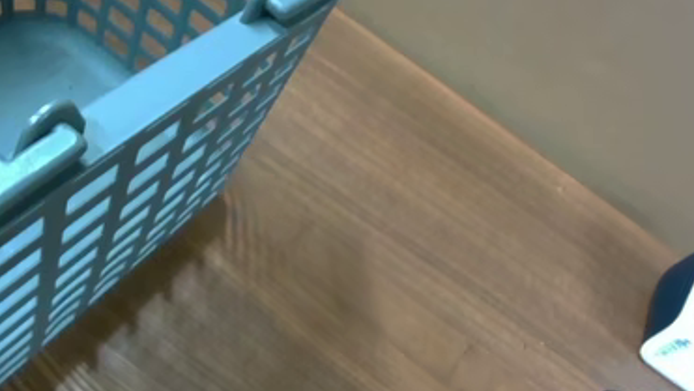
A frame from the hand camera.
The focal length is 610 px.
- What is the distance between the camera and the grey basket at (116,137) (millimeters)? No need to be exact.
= 164
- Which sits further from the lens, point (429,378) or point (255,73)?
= point (429,378)
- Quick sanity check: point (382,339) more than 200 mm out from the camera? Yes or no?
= Yes.
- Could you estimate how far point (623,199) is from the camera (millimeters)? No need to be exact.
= 717
